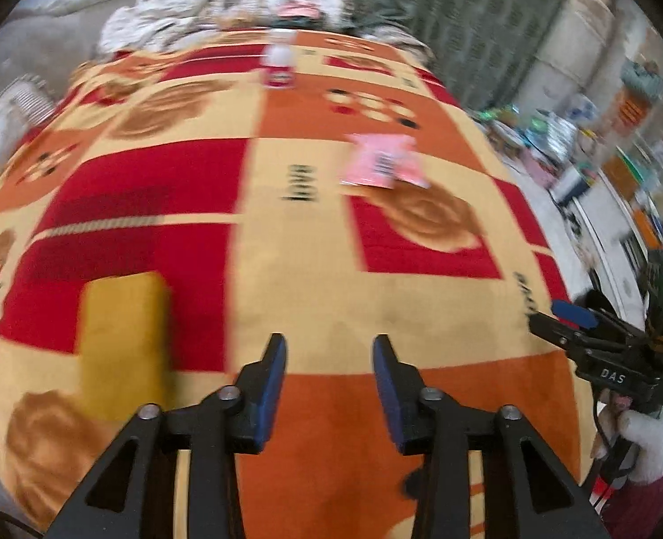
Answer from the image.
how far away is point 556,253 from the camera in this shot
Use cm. 110.0 centimeters
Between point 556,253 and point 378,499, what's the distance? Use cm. 153.9 centimeters
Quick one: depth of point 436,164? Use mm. 324 millimeters
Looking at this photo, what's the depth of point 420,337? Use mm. 197 millimeters
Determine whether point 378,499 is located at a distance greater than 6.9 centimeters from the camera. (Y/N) Y
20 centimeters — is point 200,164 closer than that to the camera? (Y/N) N
